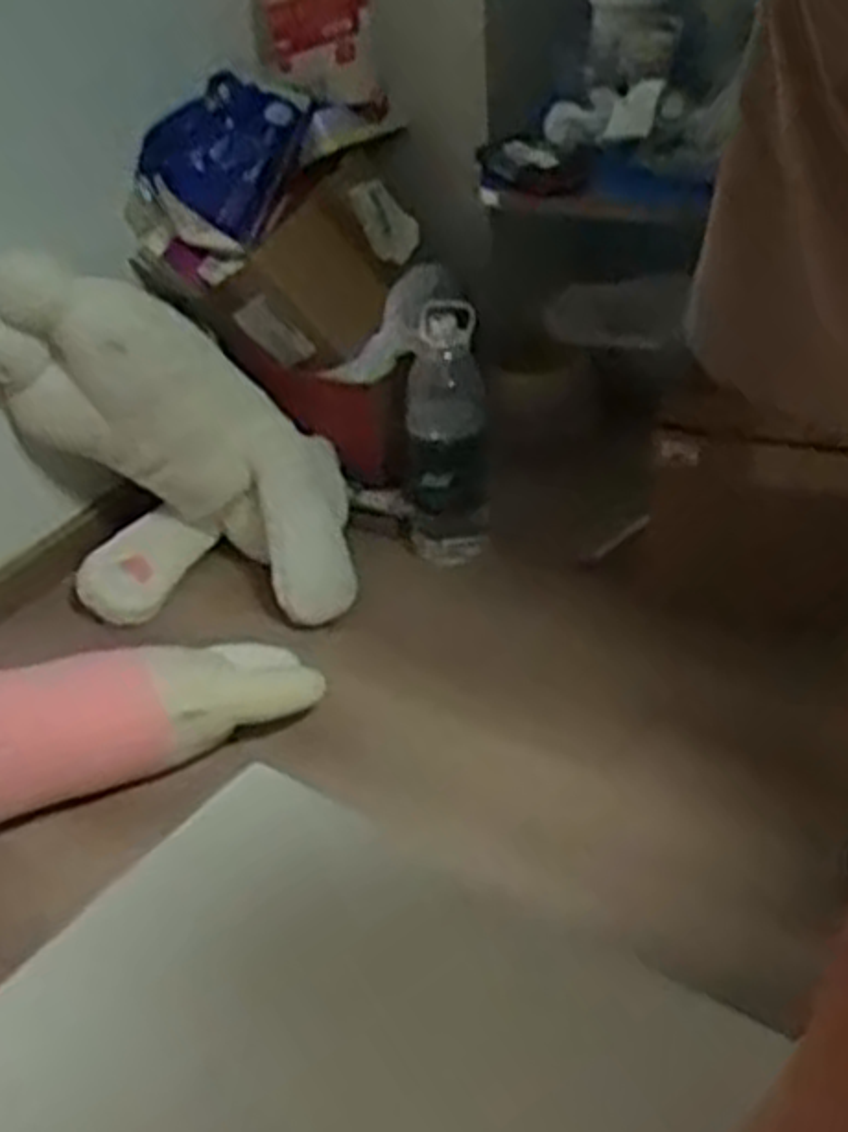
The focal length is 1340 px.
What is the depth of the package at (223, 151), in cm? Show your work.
Edges: (272, 87), (186, 242)
Real span ≈ 23.0 cm
Span in pixels = √((272 − 186)² + (242 − 87)²) = 177 px
Depth = focal length × real span ÷ span in pixels = 1340 × 23.0 ÷ 177 = 174.1 cm
